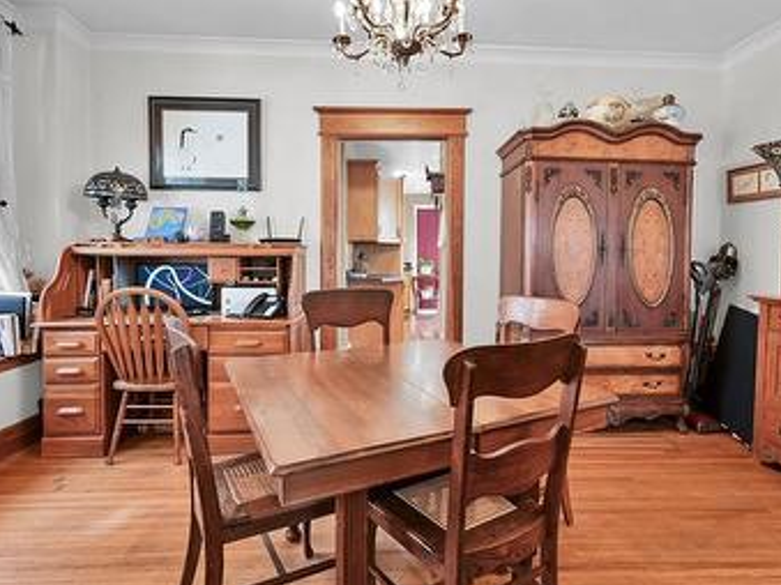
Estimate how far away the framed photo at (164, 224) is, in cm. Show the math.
Edge pixels: (147, 224), (189, 224)
Real size ~ 27.5 cm
Apparent size = 189 - 147 = 42 px
Focal length ~ 510 px
Depth = focal length * real size / apparent size = 510 * 27.5 / 42 = 333.9 cm
